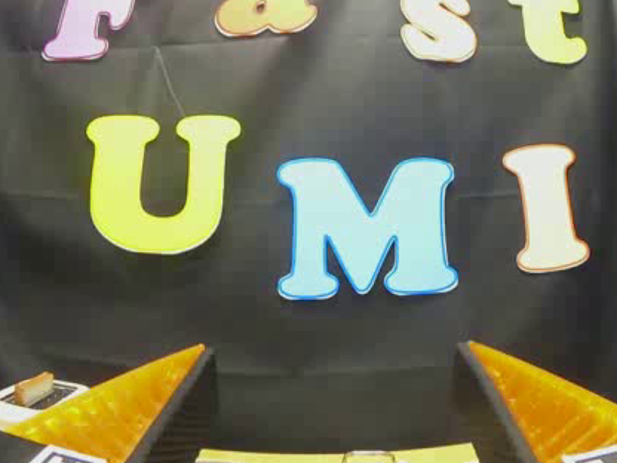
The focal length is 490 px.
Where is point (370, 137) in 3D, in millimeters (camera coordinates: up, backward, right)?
(211, -931, 121)

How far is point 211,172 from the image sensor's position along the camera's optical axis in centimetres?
94.3

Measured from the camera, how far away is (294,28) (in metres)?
0.982

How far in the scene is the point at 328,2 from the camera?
3.245 ft

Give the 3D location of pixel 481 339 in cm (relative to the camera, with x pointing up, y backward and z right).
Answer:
(-24.2, -86.0, 31.9)

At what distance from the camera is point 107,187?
0.953 metres

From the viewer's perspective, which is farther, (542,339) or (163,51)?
(163,51)

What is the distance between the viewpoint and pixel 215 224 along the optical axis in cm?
92.7

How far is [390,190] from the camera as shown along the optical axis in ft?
2.975

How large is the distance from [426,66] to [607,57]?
0.469 meters

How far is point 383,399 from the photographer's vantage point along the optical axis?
85.9 centimetres

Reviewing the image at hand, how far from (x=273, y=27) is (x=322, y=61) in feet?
0.508

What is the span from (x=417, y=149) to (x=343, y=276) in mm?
319

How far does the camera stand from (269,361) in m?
0.885

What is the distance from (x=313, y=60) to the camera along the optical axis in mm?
965

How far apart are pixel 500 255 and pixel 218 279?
1.763ft

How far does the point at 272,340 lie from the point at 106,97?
2.278 ft

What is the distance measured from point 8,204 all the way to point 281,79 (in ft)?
2.310

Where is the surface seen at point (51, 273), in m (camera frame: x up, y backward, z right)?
(-0.122, -0.939, -0.549)
